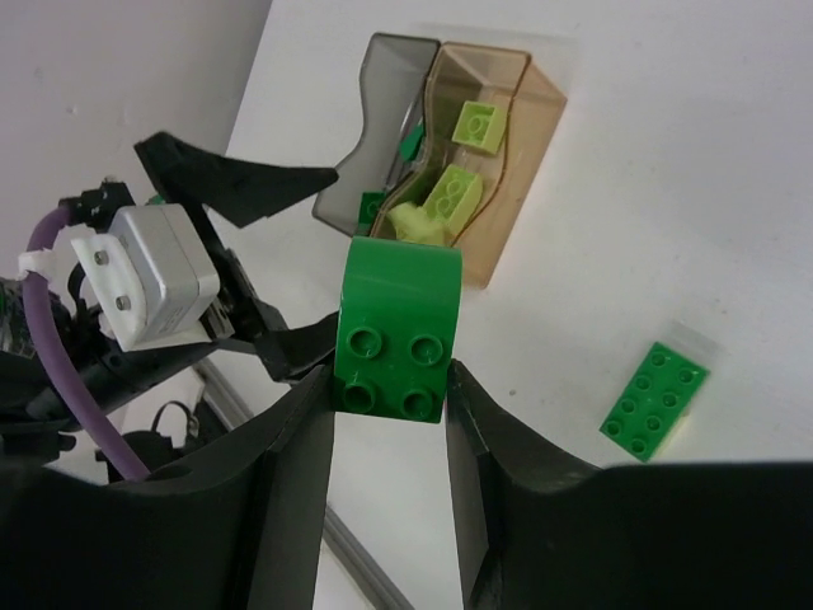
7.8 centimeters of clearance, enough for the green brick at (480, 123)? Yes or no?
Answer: Yes.
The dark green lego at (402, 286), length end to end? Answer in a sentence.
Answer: My estimate is 4.8 centimeters.
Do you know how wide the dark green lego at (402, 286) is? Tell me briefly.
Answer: roughly 3.1 centimeters
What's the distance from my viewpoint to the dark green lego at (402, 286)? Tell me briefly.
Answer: 13.4 centimeters.
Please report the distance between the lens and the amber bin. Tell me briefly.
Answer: Roughly 36.7 centimeters.
